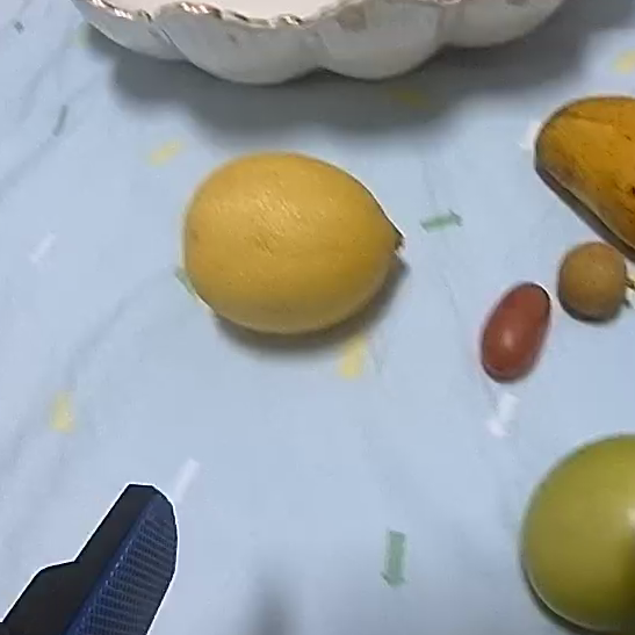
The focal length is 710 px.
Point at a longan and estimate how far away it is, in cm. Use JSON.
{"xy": [592, 279], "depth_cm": 20.6}
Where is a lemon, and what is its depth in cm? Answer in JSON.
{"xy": [288, 242], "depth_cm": 18.9}
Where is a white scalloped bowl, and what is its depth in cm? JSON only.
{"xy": [300, 28], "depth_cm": 21.9}
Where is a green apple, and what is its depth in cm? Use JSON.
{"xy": [592, 534], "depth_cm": 14.4}
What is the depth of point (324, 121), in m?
0.271
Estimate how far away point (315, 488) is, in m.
0.196
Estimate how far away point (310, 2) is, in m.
0.311
